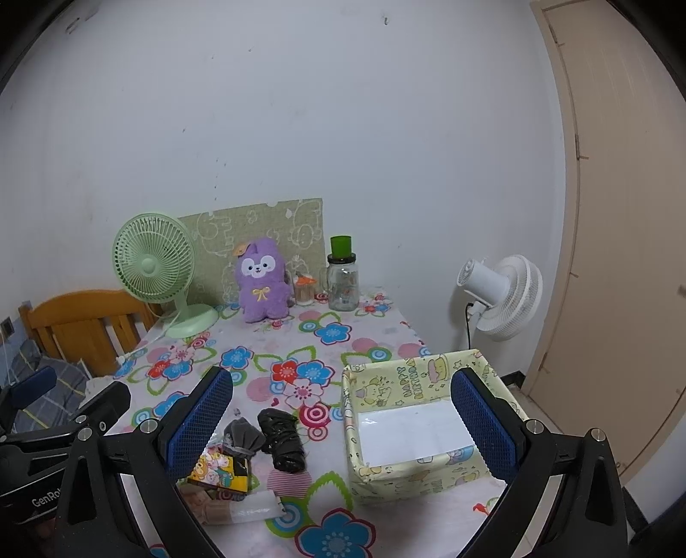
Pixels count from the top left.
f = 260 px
Question: what depth is the yellow-green paper box @ (412, 429) at
[A] 18 cm
[B] 6 cm
[C] 10 cm
[D] 33 cm
Answer: D

Question: Find how much deeper the grey cloth pouch @ (242, 435) is than the cartoon-printed packet @ (220, 470) in this image.
[A] 5 cm
[B] 2 cm
[C] 3 cm
Answer: A

Question: Would the black crumpled bag @ (282, 438) be more than 20 cm from the camera in this shot?
[A] No
[B] Yes
Answer: B

Question: I want to know how far the purple plush toy @ (262, 281) is from the white floor fan @ (502, 296).
[A] 37 cm
[B] 70 cm
[C] 130 cm
Answer: B

Question: Work out how far the spot at pixel (332, 309) is from the camera's viewpoint.
[A] 70 cm
[B] 17 cm
[C] 34 cm
Answer: A

Question: How far from the black crumpled bag @ (282, 438) is the spot at pixel (332, 309)?
[A] 66 cm
[B] 27 cm
[C] 43 cm
[D] 18 cm
Answer: C

Question: For this image, determine the depth of the white floor fan @ (502, 296).
[A] 648 cm
[B] 70 cm
[C] 147 cm
[D] 309 cm
Answer: B

